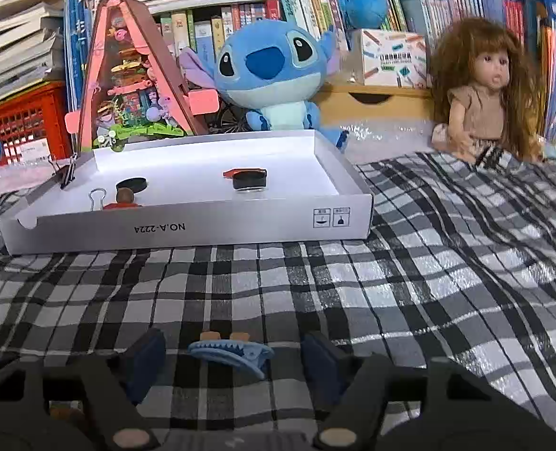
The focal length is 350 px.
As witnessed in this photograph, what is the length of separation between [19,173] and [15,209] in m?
0.27

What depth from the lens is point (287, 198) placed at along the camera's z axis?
0.24 m

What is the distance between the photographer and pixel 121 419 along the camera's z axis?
0.181 ft

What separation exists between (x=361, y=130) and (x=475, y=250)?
328 millimetres

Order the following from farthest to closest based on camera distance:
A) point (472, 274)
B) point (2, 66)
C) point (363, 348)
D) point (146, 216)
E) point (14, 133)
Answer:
point (14, 133) > point (2, 66) > point (146, 216) > point (472, 274) > point (363, 348)

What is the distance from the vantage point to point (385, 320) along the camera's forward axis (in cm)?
18.0

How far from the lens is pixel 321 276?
8.38 inches

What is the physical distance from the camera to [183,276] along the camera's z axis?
213mm

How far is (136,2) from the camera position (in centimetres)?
36.9

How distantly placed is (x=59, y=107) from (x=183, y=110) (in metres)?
0.24

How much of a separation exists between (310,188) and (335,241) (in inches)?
4.02

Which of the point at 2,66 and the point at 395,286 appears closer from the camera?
the point at 395,286

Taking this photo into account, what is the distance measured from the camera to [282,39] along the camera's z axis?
388 mm

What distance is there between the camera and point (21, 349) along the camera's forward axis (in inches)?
5.92

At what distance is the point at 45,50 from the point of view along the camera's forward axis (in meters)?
0.41

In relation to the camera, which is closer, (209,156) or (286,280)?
(286,280)

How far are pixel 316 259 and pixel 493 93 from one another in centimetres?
43.2

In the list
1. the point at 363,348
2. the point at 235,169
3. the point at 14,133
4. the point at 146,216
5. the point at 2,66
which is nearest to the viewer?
the point at 363,348

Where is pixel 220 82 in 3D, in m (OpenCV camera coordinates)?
(-0.071, -0.188, 0.433)

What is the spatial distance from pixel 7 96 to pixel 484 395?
2.139 ft

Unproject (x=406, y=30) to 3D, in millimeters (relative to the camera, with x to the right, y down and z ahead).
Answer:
(240, -354, 542)

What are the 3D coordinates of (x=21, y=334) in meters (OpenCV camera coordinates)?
(-0.149, 0.062, 0.160)

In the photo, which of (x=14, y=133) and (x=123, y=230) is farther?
(x=14, y=133)
